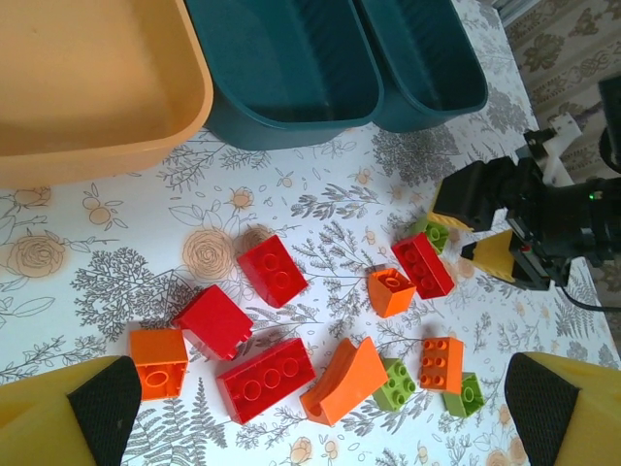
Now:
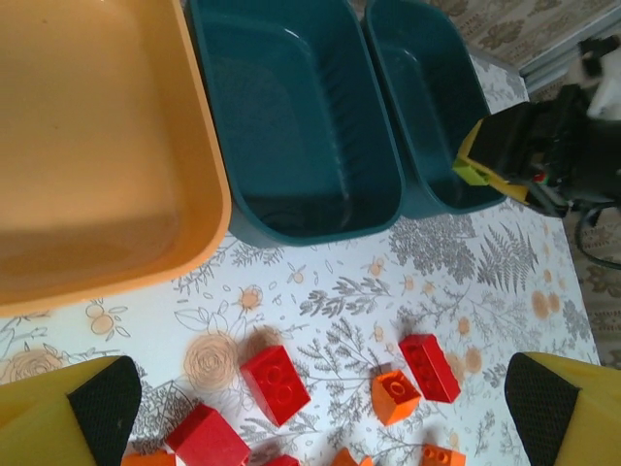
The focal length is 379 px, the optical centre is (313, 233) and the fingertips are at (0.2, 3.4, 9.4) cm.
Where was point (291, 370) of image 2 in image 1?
[287, 259]
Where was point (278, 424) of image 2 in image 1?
[279, 306]
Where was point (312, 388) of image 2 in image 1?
[310, 283]
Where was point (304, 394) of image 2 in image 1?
[301, 280]
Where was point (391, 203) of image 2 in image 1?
[370, 100]
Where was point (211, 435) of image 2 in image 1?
[214, 306]
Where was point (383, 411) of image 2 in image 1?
[381, 306]
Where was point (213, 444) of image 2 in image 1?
[216, 314]
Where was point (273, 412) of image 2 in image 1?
[273, 296]
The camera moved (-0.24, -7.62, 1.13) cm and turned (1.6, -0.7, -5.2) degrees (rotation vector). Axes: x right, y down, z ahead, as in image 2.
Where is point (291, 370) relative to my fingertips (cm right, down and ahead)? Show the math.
Same point in image 1: (287, 259)
Lens distortion: small
Corrected for the turn = (287, 259) rotated by (-1.6, 0.7, 5.2) degrees = (289, 267)
Shift in y = 267 - 370 = -103 px
Pixels from centre = 267 - 233 = 34 px
Depth = (focal length · move down - pixels from centre · move ahead) / shift = (379 · (-7.62) - 34 · 1.13) / (-103) = (-2887.98 - 38.42) / (-103) = -2926.4 / (-103) = 28.4 cm
Right of the camera = (x - centre x) · depth / focal length = (291 - 313) · 28.4 / 379 = -1.6 cm
Down from the camera = (y - centre y) · depth / focal length = (370 - 233) · 28.4 / 379 = 10.3 cm
From the fingertips = (right, down, depth) - fingertips = (-1.6, 10.3, 28.4) - (0.2, 3.4, 9.4) = (-1.8, 6.9, 19.0) cm
Would closing now pinch that exact spot? no
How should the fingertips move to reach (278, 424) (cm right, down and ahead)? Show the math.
Same point in image 1: (279, 306)
Lens distortion: small
Corrected for the turn = (279, 306) rotated by (-1.6, 0.7, 5.2) degrees = (276, 314)
Shift in y = 314 - 424 = -110 px
Pixels from centre = 314 - 233 = 81 px
Depth = (focal length · move down - pixels from centre · move ahead) / shift = (379 · (-7.62) - 81 · 1.13) / (-110) = (-2887.98 - 91.53) / (-110) = -2979.51 / (-110) = 27.1 cm
Right of the camera = (x - centre x) · depth / focal length = (278 - 313) · 27.1 / 379 = -2.5 cm
Down from the camera = (y - centre y) · depth / focal length = (424 - 233) · 27.1 / 379 = 13.7 cm
From the fingertips = (right, down, depth) - fingertips = (-2.5, 13.7, 27.1) - (0.2, 3.4, 9.4) = (-2.7, 10.3, 17.7) cm
Would closing now pinch that exact spot? no
